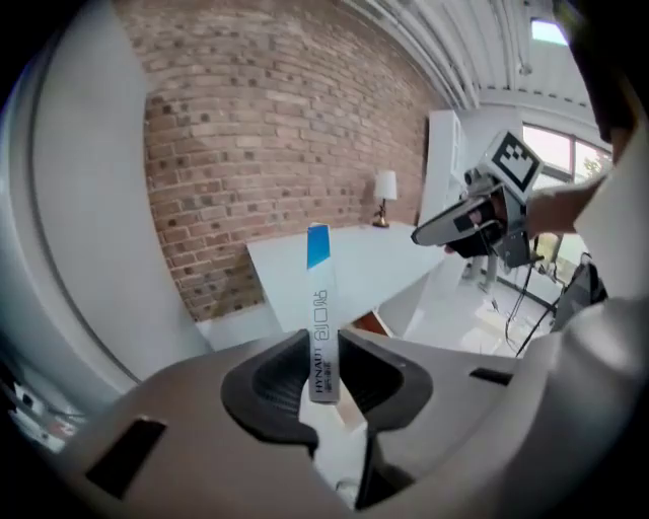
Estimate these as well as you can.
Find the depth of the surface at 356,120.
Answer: 75.9 centimetres
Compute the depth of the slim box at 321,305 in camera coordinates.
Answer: 10.7 centimetres
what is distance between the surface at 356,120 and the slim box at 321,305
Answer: 113.6 centimetres
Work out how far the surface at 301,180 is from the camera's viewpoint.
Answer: 75.4 centimetres
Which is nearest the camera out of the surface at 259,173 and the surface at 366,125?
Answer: the surface at 259,173
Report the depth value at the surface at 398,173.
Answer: 116.2 centimetres
